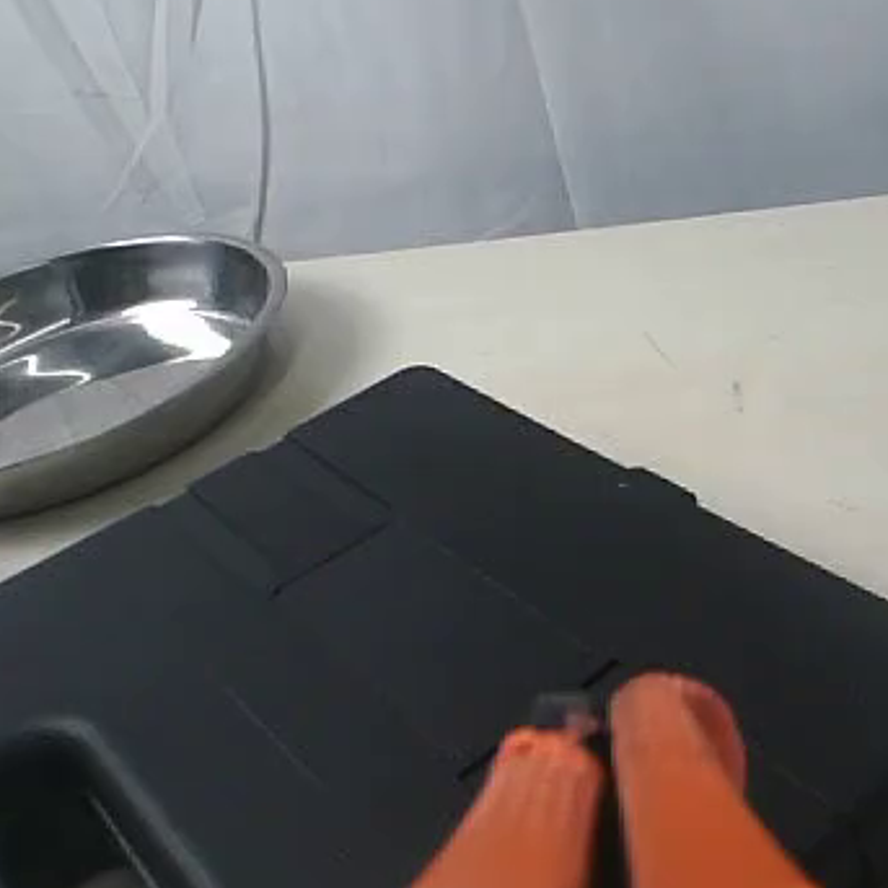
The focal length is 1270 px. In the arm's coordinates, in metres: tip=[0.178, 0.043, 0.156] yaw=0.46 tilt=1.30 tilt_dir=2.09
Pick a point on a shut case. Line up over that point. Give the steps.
Shut case: pixel (438, 576)
Going straight down, the gripper lands: below the image
Gap right in the image ≈ -0.071 m
Gap up in the image ≈ 0.178 m
Image right, in the arm's axes = (cos(yaw), sin(yaw)) = (cos(0.46), sin(0.46)) = (0.896, 0.444)
Image up, in the arm's axes = (-sin(yaw), cos(yaw)) = (-0.444, 0.896)
Move = gap right * image right + gap up * image up = -0.071 * (0.896, 0.444) + 0.178 * (-0.444, 0.896) = (-0.143, 0.128) m
Goal = tip + move = (0.178, 0.043) + (-0.143, 0.128) = (0.035, 0.171) m
Distance to move = sqrt((-0.143)^2 + 0.128^2) = 0.192 m
Lined up before moving (within 0.02 m)? 0.192 >= 0.02, so no
